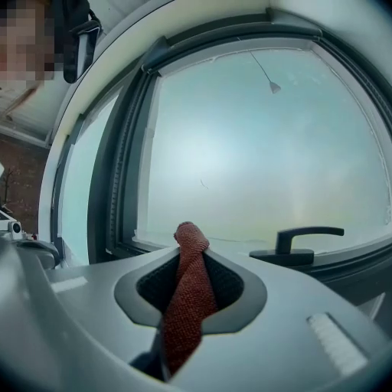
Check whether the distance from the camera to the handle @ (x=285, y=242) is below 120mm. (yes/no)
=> no
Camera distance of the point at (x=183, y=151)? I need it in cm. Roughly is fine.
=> Looking through the camera, the point at (x=183, y=151) is about 33cm away.
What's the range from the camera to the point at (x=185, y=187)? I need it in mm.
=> Along the camera's viewing axis, the point at (x=185, y=187) is 312mm out.
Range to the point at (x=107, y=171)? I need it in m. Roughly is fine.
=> The depth of the point at (x=107, y=171) is 0.30m.
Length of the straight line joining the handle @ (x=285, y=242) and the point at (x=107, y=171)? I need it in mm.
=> Measured point to point, the handle @ (x=285, y=242) and the point at (x=107, y=171) are 469mm apart.
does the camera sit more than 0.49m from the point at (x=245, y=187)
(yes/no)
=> no
